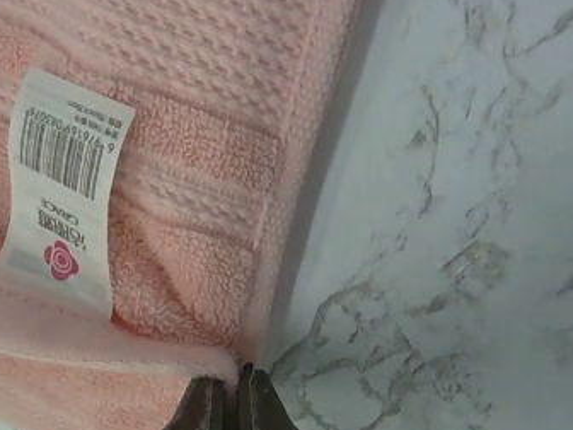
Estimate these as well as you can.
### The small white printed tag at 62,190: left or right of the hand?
Left.

